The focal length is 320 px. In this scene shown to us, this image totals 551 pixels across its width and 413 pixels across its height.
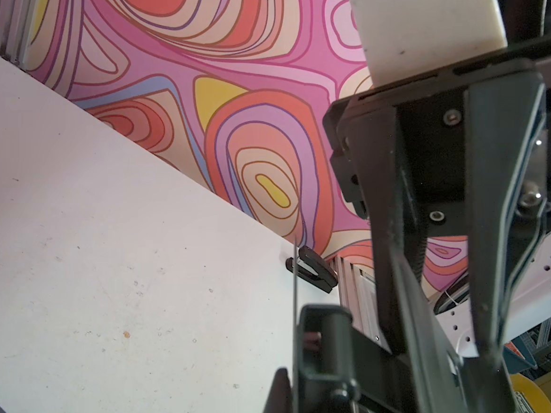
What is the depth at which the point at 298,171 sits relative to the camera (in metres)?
0.641

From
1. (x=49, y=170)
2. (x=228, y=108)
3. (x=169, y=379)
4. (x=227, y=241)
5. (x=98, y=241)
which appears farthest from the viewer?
(x=228, y=108)

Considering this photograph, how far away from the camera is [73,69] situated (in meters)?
0.601

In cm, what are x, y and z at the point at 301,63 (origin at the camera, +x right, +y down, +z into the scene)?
(4.7, -23.0, 54.5)

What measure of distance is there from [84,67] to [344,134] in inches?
25.07

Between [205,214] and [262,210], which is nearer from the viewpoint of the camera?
[205,214]

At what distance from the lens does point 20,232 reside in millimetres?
358

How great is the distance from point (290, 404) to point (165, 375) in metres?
0.311

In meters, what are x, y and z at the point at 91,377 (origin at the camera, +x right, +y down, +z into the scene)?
(-0.170, 0.150, 0.302)

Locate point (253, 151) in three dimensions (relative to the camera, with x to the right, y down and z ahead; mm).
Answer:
(-41, -102, 632)

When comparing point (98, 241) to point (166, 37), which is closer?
point (98, 241)

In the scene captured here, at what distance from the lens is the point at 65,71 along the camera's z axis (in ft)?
1.981

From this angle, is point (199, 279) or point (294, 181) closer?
point (199, 279)

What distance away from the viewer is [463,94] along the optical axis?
10.7 cm

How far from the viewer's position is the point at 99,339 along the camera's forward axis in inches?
12.93

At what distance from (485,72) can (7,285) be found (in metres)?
0.408

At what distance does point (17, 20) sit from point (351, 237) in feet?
2.340

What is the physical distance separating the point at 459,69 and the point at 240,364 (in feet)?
1.258

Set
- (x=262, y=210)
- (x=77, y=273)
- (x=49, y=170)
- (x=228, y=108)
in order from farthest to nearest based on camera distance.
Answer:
1. (x=262, y=210)
2. (x=228, y=108)
3. (x=49, y=170)
4. (x=77, y=273)

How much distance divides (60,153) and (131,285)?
222 mm

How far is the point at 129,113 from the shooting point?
0.626 m

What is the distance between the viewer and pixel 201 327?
40.2 cm

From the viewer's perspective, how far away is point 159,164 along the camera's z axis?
1.907ft
